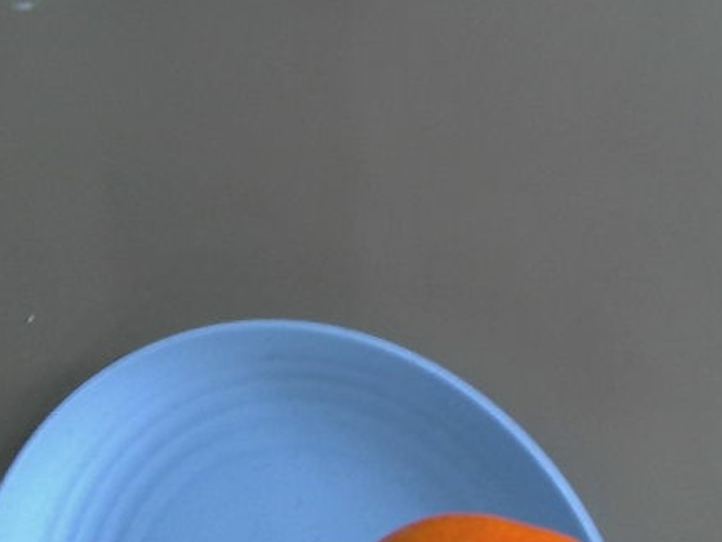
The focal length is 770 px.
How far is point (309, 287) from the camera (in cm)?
28.5
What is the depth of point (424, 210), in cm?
27.9
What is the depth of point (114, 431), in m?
0.275
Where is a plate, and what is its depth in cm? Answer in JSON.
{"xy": [202, 487], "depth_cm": 28.3}
